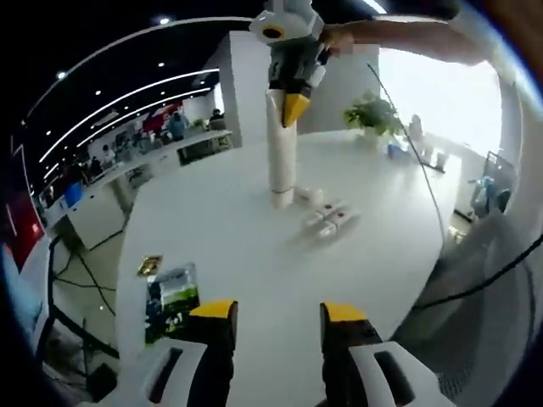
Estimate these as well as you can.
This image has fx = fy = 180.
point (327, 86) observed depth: 2153 millimeters
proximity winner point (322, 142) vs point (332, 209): point (332, 209)
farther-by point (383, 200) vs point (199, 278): 145 millimeters
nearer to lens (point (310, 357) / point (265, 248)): point (310, 357)
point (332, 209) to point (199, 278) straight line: 294 millimeters
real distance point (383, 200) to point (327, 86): 2701 millimeters
